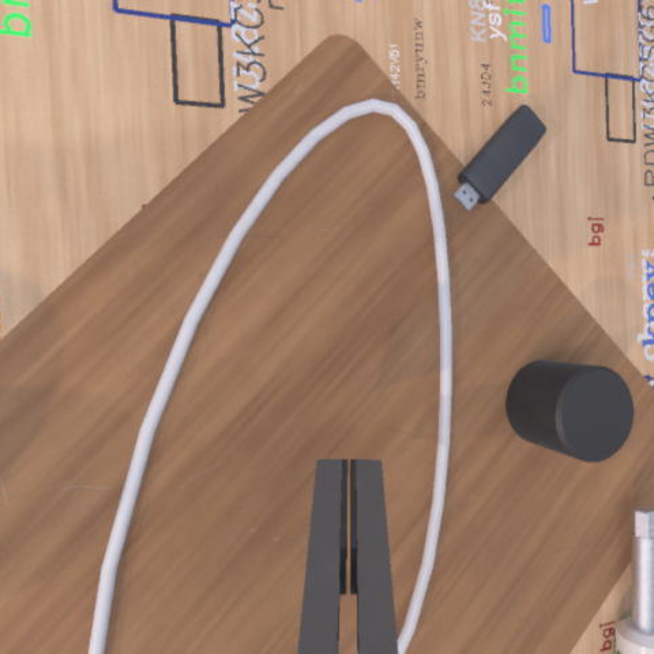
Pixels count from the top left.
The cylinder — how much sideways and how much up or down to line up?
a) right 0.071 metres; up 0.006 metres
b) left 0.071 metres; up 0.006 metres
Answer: a
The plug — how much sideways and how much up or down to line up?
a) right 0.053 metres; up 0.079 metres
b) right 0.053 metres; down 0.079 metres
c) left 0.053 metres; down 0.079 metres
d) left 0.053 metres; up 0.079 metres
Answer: a
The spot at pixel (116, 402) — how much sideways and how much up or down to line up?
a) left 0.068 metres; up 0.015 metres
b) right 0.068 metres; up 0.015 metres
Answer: a
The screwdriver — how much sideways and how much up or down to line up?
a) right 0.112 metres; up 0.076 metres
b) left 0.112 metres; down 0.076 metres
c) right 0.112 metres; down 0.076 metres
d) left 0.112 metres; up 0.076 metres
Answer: c
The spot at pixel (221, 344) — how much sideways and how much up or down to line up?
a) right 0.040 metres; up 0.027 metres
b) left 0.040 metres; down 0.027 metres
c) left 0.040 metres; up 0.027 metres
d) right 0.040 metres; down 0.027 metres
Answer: c
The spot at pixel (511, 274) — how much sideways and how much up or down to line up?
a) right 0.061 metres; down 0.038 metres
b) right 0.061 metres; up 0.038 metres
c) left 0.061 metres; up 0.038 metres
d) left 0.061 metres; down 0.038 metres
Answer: b
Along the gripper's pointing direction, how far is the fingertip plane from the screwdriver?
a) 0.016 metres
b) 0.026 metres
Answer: b
